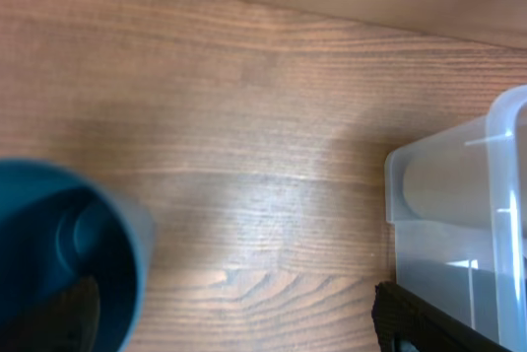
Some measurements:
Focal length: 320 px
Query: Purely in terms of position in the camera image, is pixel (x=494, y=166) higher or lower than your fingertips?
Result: Higher.
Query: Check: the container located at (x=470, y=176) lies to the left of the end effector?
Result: No.
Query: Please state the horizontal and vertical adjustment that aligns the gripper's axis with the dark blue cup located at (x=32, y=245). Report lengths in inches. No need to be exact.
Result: Left 5 in / down 2 in.
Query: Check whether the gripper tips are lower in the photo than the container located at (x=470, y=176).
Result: Yes.
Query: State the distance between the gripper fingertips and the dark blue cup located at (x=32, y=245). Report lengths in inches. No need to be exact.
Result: 7 in.
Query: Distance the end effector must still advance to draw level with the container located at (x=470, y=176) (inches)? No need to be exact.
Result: 5 in.
